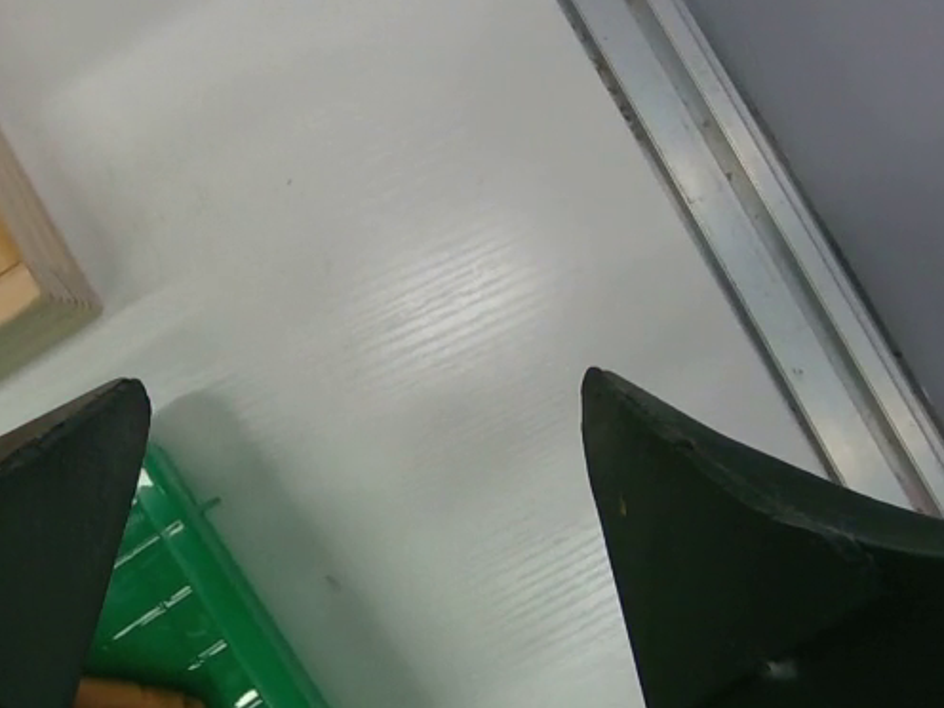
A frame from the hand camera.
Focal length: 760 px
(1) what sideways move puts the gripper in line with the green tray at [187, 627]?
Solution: Left: 3.0 inches
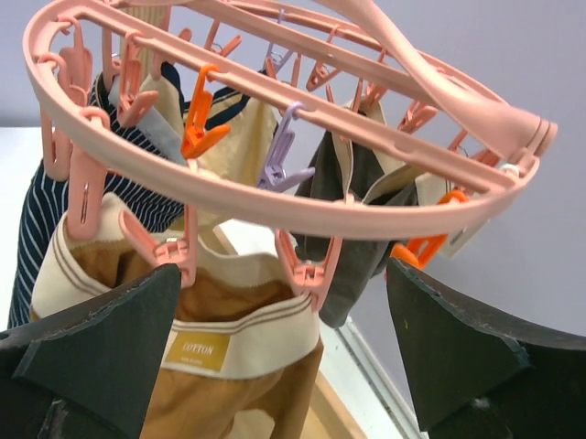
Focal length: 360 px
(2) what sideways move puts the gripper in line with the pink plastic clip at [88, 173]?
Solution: Left: 3.9 inches
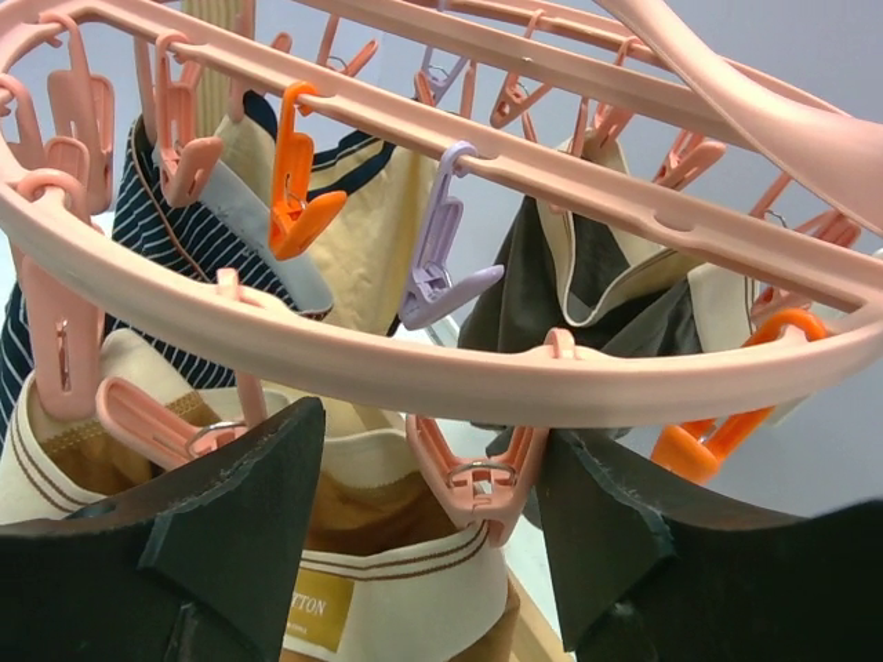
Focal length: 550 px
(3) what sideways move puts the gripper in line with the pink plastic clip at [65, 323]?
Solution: Left: 4.0 inches
